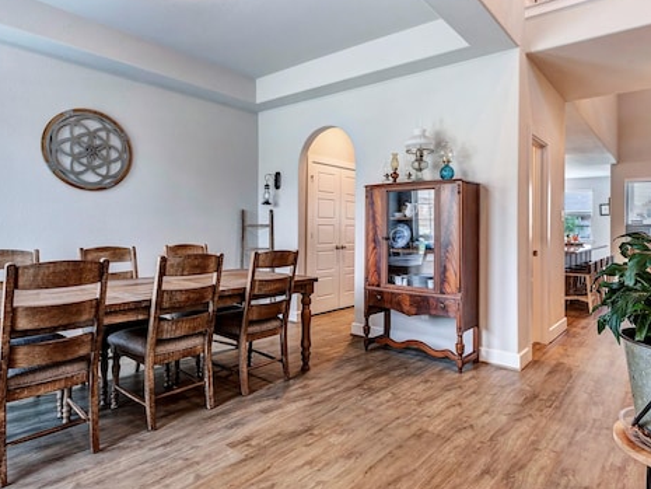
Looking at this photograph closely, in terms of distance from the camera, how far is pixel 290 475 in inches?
78.6

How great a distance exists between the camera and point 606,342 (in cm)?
417

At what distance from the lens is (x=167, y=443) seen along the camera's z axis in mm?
2307

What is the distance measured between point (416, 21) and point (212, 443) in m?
3.50

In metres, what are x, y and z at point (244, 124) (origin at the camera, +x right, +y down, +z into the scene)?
(-1.01, -1.51, 5.33)

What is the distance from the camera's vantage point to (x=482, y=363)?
353 centimetres

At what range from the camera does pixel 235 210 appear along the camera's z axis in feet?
17.3

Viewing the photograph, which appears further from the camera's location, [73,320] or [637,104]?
[637,104]

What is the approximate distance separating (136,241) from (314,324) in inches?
83.1

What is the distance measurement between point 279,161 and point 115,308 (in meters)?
3.29

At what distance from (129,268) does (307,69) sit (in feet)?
8.98

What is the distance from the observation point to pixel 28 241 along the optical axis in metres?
3.75

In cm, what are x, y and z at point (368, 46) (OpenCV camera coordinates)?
(42, -188, 399)

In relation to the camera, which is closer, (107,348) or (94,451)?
(94,451)

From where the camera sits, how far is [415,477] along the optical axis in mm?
1973

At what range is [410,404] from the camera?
9.07 ft

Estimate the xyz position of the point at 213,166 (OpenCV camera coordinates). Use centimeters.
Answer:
(-130, -92, 502)

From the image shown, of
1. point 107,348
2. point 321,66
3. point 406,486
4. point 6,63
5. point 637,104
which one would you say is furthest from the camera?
point 637,104

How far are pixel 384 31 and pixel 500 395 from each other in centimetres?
315

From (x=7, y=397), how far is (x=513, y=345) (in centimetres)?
327

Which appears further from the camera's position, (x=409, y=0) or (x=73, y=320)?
(x=409, y=0)

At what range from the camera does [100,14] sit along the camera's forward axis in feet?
11.8

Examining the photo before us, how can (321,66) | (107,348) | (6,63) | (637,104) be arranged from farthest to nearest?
(637,104)
(321,66)
(6,63)
(107,348)
